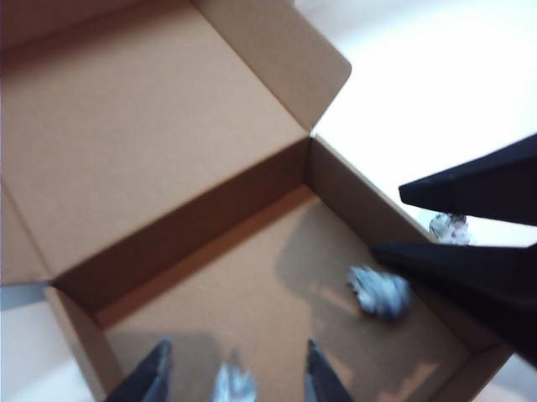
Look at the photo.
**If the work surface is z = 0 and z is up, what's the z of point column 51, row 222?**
approximately 0.06 m

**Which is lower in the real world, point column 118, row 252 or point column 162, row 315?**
point column 162, row 315

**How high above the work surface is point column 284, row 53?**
approximately 0.09 m

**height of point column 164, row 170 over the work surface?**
approximately 0.06 m

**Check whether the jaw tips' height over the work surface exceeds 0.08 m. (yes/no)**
yes

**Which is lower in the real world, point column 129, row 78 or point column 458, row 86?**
point column 458, row 86

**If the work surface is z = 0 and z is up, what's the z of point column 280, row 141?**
approximately 0.06 m

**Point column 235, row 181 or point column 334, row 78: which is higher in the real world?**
point column 334, row 78

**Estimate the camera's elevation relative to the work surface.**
approximately 0.27 m

